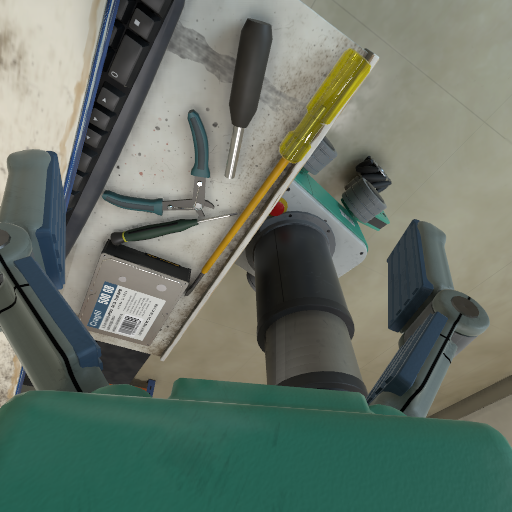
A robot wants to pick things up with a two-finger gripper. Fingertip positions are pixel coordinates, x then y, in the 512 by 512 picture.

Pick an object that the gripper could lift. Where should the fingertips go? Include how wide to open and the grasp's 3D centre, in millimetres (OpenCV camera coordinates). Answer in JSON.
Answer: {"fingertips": [[215, 101], [268, 113]], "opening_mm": 46, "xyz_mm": [-12, -127, 284]}

